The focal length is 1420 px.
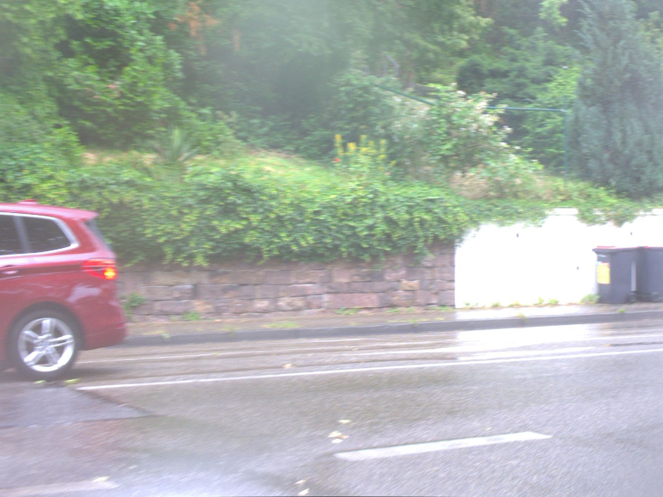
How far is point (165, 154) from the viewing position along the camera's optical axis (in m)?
25.4

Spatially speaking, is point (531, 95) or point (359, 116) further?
point (531, 95)

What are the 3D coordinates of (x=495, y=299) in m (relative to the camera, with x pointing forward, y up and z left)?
(24.49, -0.88, -2.82)

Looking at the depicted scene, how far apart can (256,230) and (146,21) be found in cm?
553

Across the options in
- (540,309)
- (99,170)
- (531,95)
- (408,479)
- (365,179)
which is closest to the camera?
(408,479)

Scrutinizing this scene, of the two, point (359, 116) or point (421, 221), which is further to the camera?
point (359, 116)

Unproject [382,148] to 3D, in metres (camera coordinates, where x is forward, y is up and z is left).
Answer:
(25.40, 1.78, -0.92)

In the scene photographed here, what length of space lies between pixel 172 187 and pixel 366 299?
155 inches

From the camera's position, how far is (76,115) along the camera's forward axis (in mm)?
24989

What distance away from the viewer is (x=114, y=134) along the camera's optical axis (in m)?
25.2

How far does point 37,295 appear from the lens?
1245 centimetres

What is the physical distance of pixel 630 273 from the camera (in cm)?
2532

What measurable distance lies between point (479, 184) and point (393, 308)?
306cm

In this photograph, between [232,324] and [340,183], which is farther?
[340,183]

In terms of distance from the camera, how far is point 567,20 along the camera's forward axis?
42.4m

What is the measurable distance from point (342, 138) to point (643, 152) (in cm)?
577

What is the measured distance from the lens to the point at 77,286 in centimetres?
1264

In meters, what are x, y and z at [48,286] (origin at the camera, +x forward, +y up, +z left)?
(12.48, -0.33, 2.49)

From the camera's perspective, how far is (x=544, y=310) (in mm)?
25105

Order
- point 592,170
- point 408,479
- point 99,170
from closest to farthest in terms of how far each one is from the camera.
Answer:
1. point 408,479
2. point 99,170
3. point 592,170

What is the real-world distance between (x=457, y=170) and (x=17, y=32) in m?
7.80

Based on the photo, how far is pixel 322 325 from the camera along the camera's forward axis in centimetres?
2053

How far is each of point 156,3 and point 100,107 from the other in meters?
2.33
